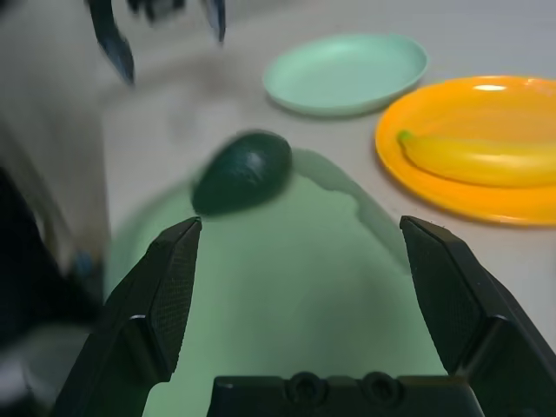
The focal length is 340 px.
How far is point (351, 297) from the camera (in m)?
0.215
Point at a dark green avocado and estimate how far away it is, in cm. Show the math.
Pixel: (249, 171)
Opposite edges: (206, 215), (283, 138)
Size in the image = √((283 - 206)² + (215 - 138)²) = 109 px
Physical size ≈ 9.3 cm
Distance from the camera = focal length · physical size / size in the image = 340 · 9.3 / 109 = 29.0 cm
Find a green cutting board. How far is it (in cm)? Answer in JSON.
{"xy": [304, 286], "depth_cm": 22.9}
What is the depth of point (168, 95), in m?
0.494
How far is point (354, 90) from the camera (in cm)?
39.4
